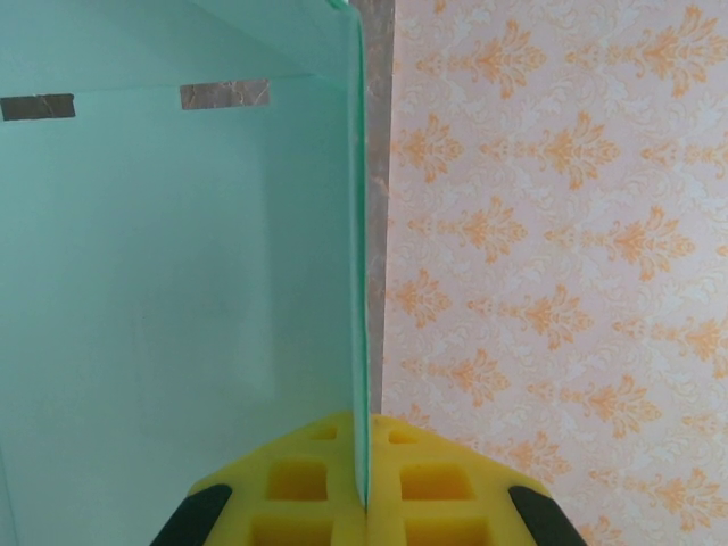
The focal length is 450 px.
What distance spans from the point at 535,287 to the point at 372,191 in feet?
0.548

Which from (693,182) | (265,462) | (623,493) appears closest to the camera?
(265,462)

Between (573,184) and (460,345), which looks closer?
(573,184)

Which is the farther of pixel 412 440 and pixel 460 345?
pixel 460 345

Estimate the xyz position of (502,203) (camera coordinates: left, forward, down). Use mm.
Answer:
(-118, 391, -58)

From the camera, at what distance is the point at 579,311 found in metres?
0.384

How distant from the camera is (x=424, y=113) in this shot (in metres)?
0.400

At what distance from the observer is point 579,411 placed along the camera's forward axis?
0.401m

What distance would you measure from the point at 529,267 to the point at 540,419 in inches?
5.71

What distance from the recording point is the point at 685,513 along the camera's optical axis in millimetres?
382

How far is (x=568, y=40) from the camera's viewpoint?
34.8 cm

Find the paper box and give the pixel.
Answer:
[171, 284]

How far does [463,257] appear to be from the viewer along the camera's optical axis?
1.355 ft

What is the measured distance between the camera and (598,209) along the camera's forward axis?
364 millimetres

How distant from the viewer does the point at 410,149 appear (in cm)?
41.1

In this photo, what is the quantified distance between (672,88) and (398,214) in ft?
0.777

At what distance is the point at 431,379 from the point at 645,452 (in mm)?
196

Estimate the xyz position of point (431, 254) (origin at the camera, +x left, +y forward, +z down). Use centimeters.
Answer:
(-6.0, 42.3, -1.4)
